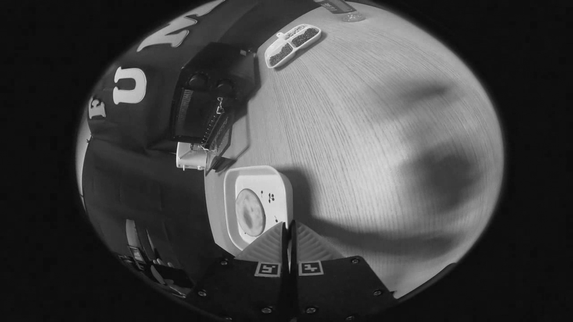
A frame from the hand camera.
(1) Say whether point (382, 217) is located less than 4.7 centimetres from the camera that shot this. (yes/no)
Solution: no
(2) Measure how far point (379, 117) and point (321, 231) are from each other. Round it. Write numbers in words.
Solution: fifteen centimetres
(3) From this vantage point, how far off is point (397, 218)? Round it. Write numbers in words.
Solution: nine centimetres
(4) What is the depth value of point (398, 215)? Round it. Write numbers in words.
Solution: nine centimetres
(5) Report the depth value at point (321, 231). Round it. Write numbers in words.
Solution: fifteen centimetres
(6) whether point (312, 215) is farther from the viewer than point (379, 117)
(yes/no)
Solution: yes
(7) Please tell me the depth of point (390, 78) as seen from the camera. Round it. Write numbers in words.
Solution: nine centimetres
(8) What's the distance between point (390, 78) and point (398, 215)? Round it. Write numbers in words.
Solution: fifteen centimetres
